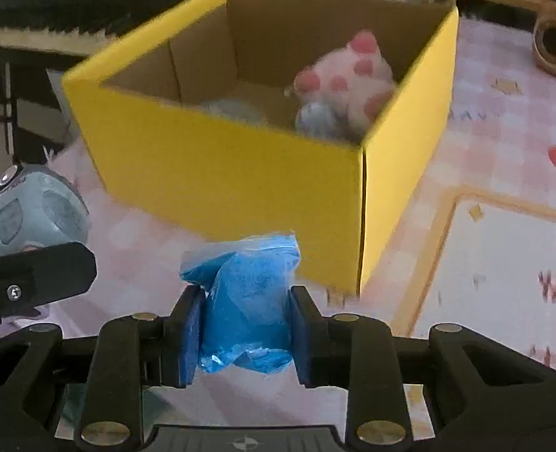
Estimate the distance between the camera and the truck seen at (28, 215).
=> Depth: 14.8 cm.
Find the distance between the yellow box seen at (235, 171) and the camera.
=> About 26.8 cm.
Quick one: depth of the pink plush toy seen at (348, 76)?
=> It's roughly 36.1 cm from the lens.
does the camera sit more than 40 cm from point (273, 199)
Write 1 for yes and 0 for no.
=> 0
How far off is the crumpled blue plastic bag seen at (248, 309) from whoever took this picture?
=> Roughly 12.7 cm.
Please tell me the depth of point (475, 14) as seen from the camera.
=> Close to 61.5 cm.
Tell me: point (282, 290) or point (429, 325), which is nearer the camera?
=> Point (282, 290), by the look of it.
The truck seen at (28, 215) to the yellow box seen at (235, 171), how far?
=> Approximately 13.8 cm.
